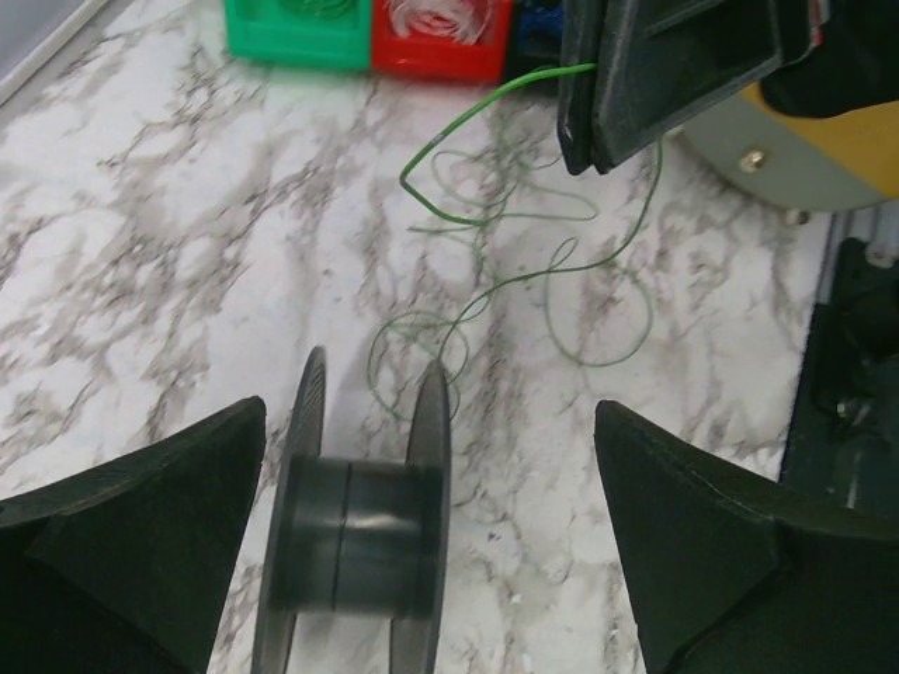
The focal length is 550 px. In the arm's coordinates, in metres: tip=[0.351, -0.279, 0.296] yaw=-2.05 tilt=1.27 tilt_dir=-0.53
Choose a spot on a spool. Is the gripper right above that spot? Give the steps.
Spool: pixel (351, 520)
Spot straight below the gripper: (390, 488)
Offset right in the image ≈ -0.019 m
Offset up in the image ≈ -0.016 m
Image right, in the arm's axes = (cos(yaw), sin(yaw)) = (cos(-2.05), sin(-2.05)) = (-0.461, -0.887)
Image up, in the arm's axes = (-sin(yaw), cos(yaw)) = (0.887, -0.461)
Move = offset right × image right + offset up × image up = -0.019 × (-0.461, -0.887) + (-0.016) × (0.887, -0.461) = (-0.005, 0.024) m
New position = tip + move = (0.351, -0.279) + (-0.005, 0.024) = (0.346, -0.255) m
Length of the move = √((-0.005)² + 0.024²) = 0.025 m
Lined up (within 0.02 m)? 0.025 ≥ 0.02, so no
